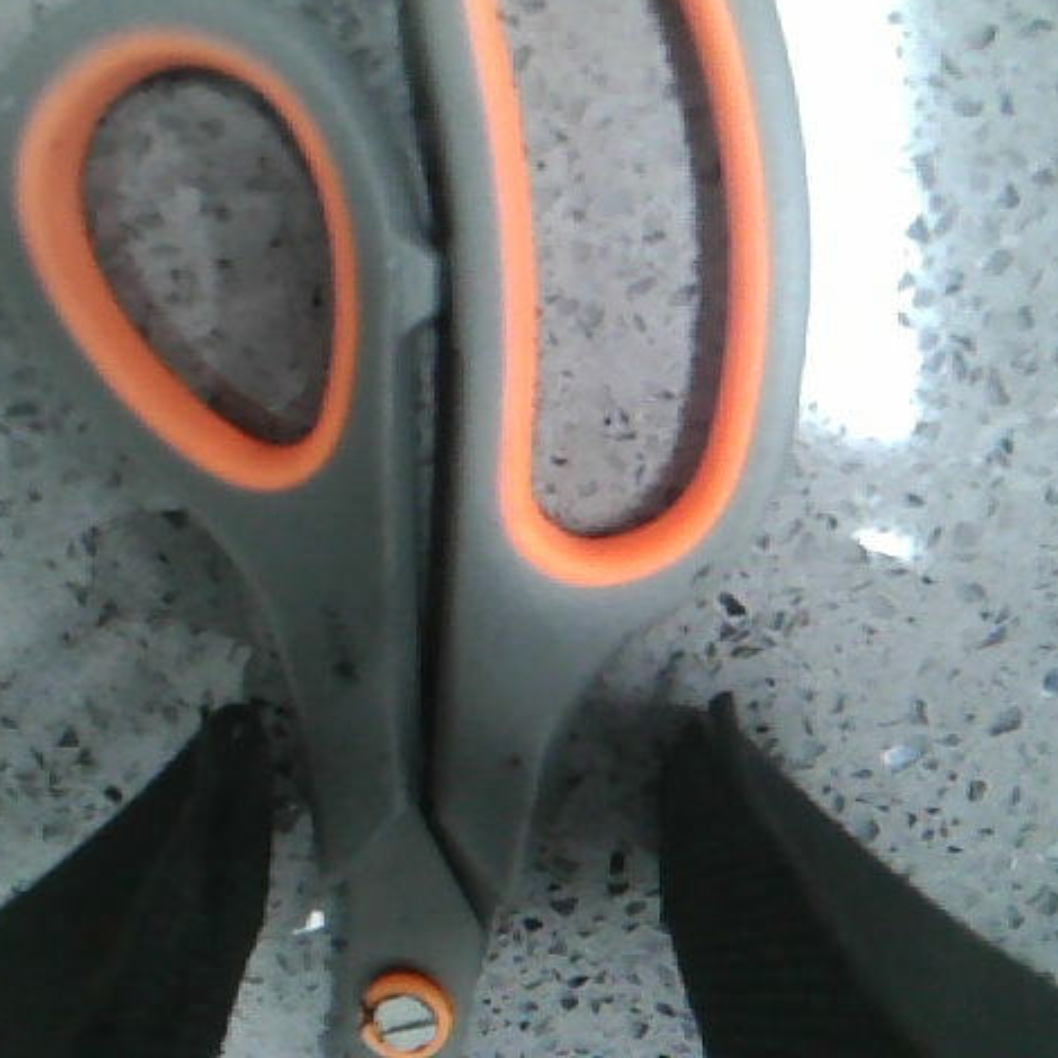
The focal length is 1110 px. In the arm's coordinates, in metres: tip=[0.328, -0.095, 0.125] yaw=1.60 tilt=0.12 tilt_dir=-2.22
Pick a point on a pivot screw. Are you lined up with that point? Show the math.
Pivot screw: at (406, 1020)
Spot straight below the gripper: (476, 778)
Offset right in the image: about -0.007 m
Offset up in the image: about -0.031 m
Image right, in the arm's axes = (cos(yaw), sin(yaw)) = (cos(1.60), sin(1.60)) = (-0.029, 1.000)
Image up, in the arm's axes = (-sin(yaw), cos(yaw)) = (-1.000, -0.029)
Move = offset right * image right + offset up * image up = -0.007 * (-0.029, 1.000) + (-0.031) * (-1.000, -0.029) = (0.031, -0.006) m
Goal = tip + move = (0.328, -0.095) + (0.031, -0.006) = (0.359, -0.101) m
Distance to move = sqrt(0.031^2 + (-0.006)^2) = 0.032 m
Lined up (within 0.02 m)? 0.032 >= 0.02, so no
